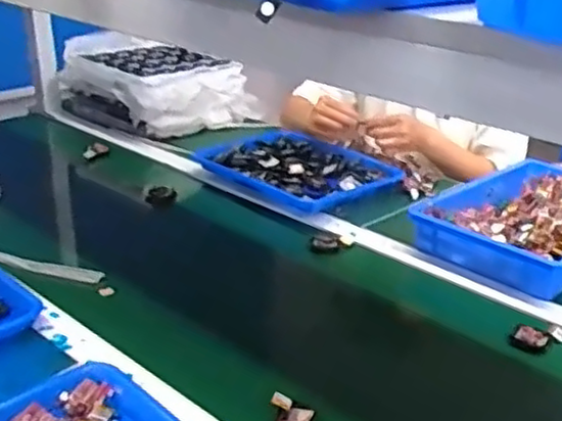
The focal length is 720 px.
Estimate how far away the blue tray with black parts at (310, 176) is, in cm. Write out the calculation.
Endpoints: (194, 154), (401, 180)
Physical size ≈ 37.7 cm
Size in pixels = √((401 − 194)² + (180 − 154)²) = 209 px
Distance = focal length × physical size / size in pixels = 720 × 37.7 / 209 = 129.9 cm
